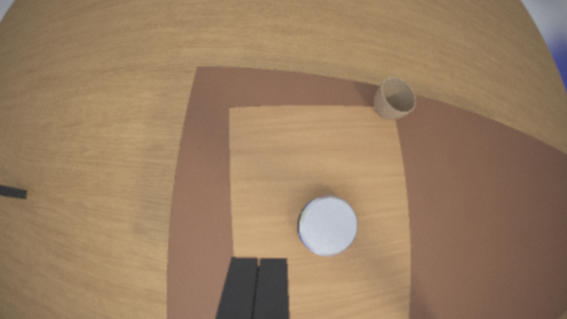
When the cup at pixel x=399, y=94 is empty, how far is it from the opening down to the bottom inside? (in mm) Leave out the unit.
50
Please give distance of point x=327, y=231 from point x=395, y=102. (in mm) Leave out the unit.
266
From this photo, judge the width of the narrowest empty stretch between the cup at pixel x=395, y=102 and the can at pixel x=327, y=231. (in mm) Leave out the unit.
160
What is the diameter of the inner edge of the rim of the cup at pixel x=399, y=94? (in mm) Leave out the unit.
63
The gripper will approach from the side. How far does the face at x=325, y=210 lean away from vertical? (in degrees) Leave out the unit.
90
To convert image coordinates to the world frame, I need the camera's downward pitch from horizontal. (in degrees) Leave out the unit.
76
